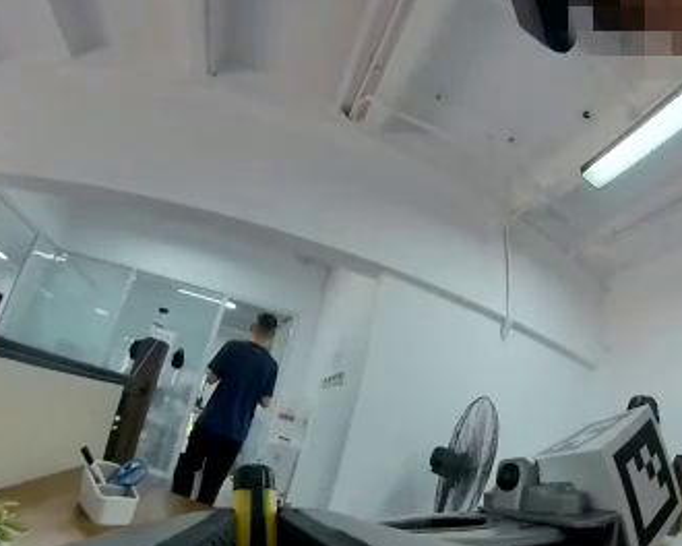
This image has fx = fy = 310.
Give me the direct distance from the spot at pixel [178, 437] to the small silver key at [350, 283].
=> no small silver key visible
Give a pixel on a person, and its distance along the optical axis in m.
=> [236, 400], 1.90 m
